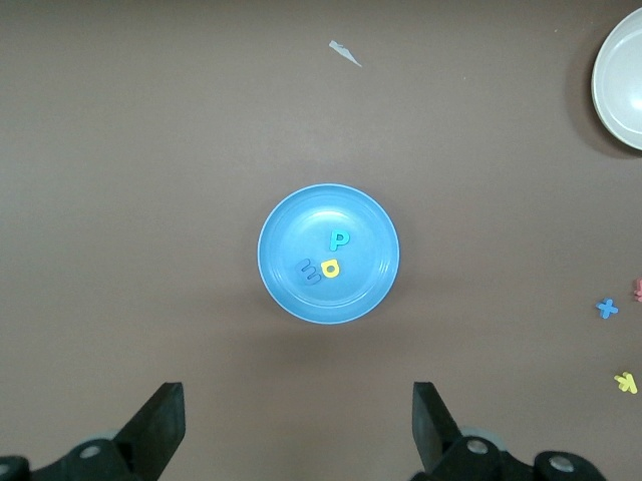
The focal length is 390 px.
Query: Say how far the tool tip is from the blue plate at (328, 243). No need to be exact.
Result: The gap is 40 centimetres.
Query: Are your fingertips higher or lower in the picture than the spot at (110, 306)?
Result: The fingertips are lower in the picture.
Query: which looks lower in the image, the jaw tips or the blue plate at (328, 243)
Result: The jaw tips are lower in the image.
